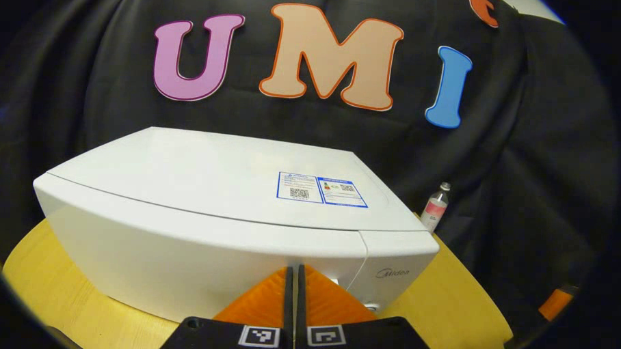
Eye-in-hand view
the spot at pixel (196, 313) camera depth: 16 centimeters.
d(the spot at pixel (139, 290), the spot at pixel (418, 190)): 72 centimeters.
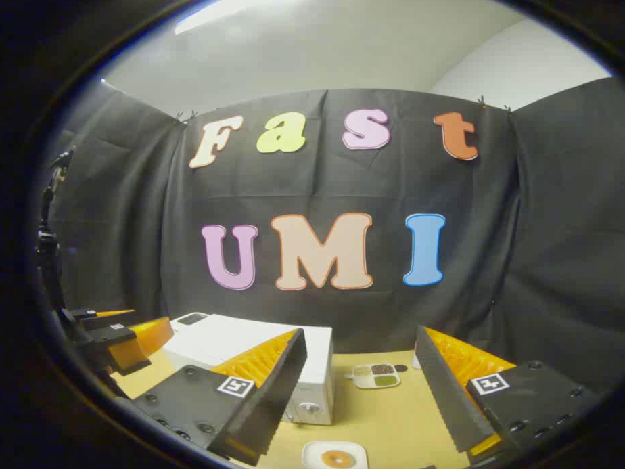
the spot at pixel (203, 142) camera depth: 86 centimeters.
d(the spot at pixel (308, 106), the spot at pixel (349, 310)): 97 centimeters.
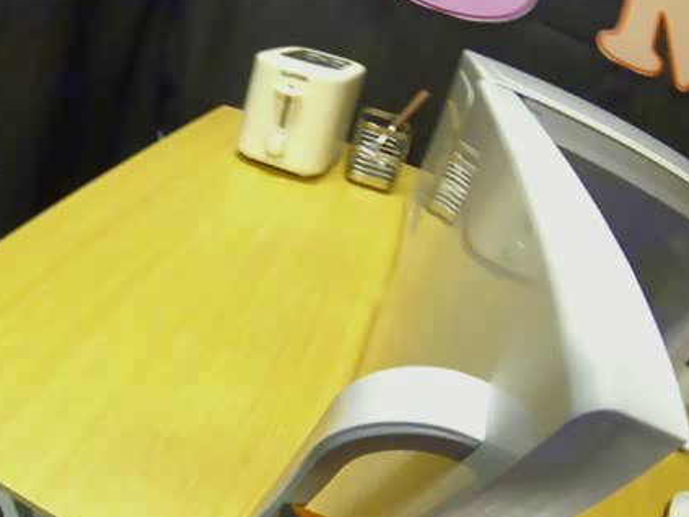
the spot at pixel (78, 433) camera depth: 27 centimeters.
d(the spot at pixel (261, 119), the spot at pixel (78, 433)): 49 centimeters.
